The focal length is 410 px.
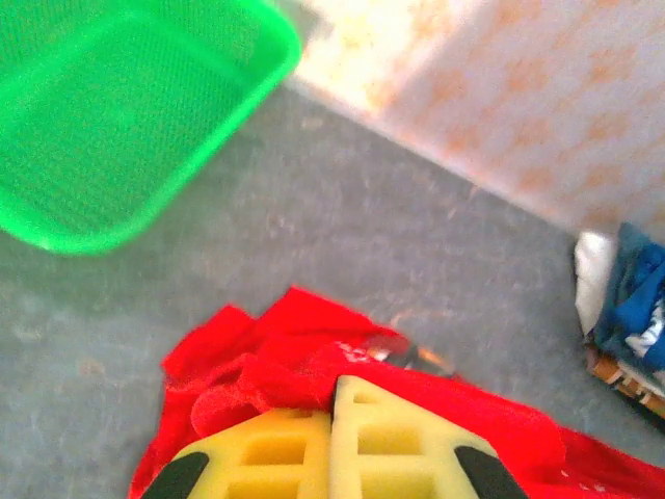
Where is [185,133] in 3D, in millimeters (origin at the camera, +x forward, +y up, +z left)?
(474, 136, 165)

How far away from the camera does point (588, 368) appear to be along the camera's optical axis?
56.9 centimetres

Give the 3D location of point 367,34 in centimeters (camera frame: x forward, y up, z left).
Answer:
(52.1, 27.6, -5.1)

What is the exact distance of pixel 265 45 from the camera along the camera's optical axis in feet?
1.604

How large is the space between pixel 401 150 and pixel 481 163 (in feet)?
0.456

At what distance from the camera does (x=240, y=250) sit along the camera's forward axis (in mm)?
448

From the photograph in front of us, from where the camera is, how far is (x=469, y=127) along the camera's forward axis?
23.64 inches

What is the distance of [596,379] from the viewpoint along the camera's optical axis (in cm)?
57.1

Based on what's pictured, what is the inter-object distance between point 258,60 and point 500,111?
33.6cm

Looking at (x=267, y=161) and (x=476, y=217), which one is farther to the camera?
(x=476, y=217)

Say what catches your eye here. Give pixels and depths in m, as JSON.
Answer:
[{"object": "basket", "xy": [114, 114], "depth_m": 0.450}]

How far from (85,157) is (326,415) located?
0.442 metres

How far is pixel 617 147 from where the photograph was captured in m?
0.570

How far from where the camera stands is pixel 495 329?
1.769ft

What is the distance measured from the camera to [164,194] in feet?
1.105

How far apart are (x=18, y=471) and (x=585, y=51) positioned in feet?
2.265

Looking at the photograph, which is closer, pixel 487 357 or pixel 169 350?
pixel 169 350

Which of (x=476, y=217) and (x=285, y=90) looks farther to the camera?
(x=476, y=217)
